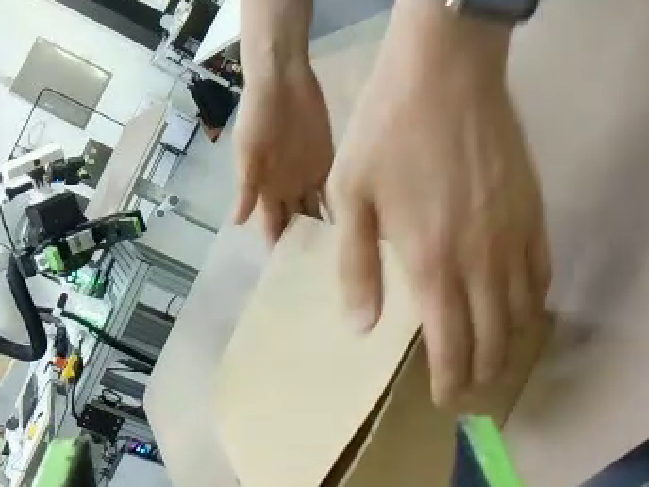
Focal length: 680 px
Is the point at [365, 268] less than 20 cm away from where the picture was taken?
no

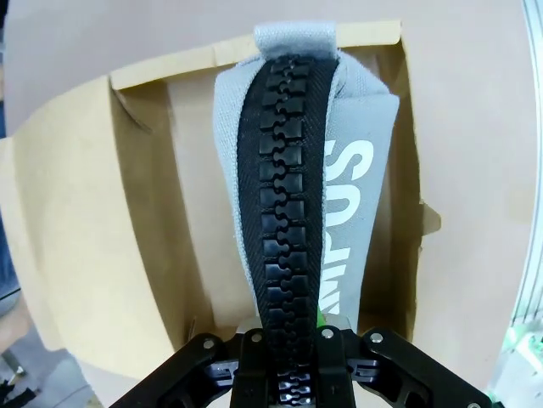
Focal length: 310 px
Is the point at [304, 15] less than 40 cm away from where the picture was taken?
yes

